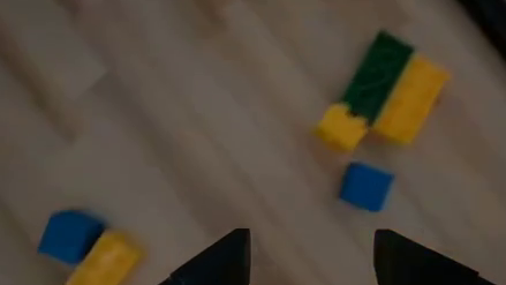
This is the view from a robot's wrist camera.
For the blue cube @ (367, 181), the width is 0.032 m.
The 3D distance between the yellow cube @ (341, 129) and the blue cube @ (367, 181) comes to 0.042 m.
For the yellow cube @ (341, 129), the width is 0.031 m.
